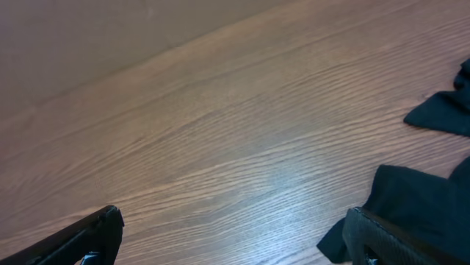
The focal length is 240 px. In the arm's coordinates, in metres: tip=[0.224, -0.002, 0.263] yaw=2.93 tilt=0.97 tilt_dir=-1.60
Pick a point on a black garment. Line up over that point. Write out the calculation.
Black garment: at (418, 202)
Where the gripper would land: (284, 253)
Error right in the picture ≈ 0.179 m
Error up in the picture ≈ 0.057 m
Picture right, in the arm's axes = (cos(yaw), sin(yaw)) = (cos(2.93), sin(2.93)) = (-0.978, 0.210)
Picture up, in the arm's axes = (-sin(yaw), cos(yaw)) = (-0.210, -0.978)
Move = error right × picture right + error up × picture up = 0.179 × (-0.978, 0.210) + 0.057 × (-0.210, -0.978) = (-0.187, -0.018) m
Target = tip + move = (0.224, -0.002) + (-0.187, -0.018) = (0.037, -0.020) m
Length of the move = √((-0.187)² + (-0.018)²) = 0.188 m
Lined up already (within 0.02 m)? 0.188 ≥ 0.02, so no
